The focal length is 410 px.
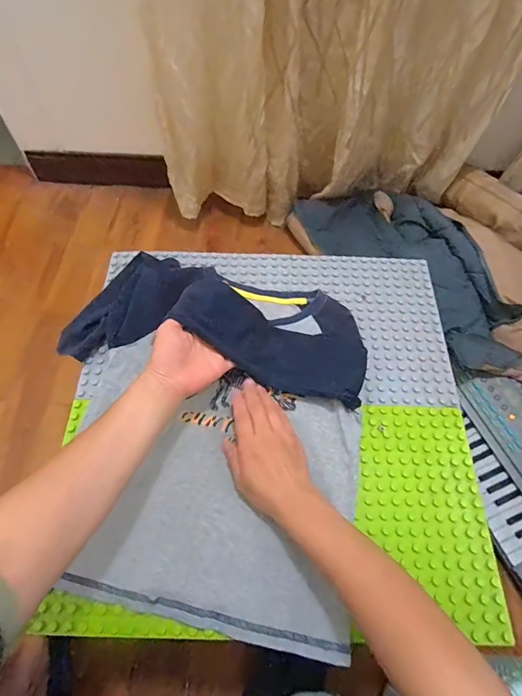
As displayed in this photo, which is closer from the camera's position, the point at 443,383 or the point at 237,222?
the point at 443,383

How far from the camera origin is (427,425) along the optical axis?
1.698ft

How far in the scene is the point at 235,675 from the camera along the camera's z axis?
627mm

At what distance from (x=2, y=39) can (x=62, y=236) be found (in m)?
0.493

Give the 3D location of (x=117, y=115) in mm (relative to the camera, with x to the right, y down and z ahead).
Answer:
(-467, -758, 1324)

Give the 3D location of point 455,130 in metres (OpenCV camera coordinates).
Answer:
(0.431, -0.482, 0.903)

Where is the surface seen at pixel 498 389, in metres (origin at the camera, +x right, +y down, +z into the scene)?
(0.475, 0.082, 0.812)

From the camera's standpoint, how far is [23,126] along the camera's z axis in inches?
46.46

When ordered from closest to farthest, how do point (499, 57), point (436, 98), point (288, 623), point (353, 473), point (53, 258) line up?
point (288, 623)
point (353, 473)
point (499, 57)
point (436, 98)
point (53, 258)

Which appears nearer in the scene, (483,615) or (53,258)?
(483,615)

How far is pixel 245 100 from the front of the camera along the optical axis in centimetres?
81.2

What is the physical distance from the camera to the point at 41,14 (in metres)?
1.028

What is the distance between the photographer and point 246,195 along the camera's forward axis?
100.4cm

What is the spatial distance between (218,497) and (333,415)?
0.561ft

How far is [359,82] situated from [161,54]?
37.0cm

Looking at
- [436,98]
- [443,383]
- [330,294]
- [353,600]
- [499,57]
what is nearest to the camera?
[353,600]

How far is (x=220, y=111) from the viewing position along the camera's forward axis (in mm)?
851

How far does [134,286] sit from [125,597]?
1.233ft

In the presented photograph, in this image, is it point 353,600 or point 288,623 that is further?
point 288,623

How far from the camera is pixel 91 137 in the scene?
4.335ft

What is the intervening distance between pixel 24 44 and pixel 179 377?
44.54 inches

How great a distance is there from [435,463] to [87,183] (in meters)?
1.161

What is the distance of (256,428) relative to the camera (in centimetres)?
46.6
